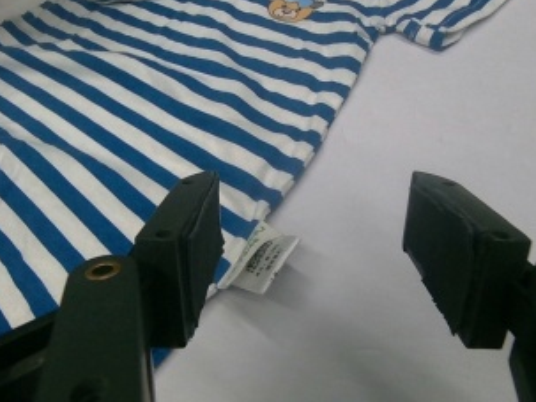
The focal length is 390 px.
Tell me whether the white care label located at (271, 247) needs to go down or up in the image to reach the striped cloth located at (130, 89).
up
In image coordinates, is the white care label located right or left of the striped cloth located at (130, 89)?
right
hey, quick one: if someone slid the white care label over to the striped cloth located at (130, 89), would it be getting closer to the camera or farther from it?
farther
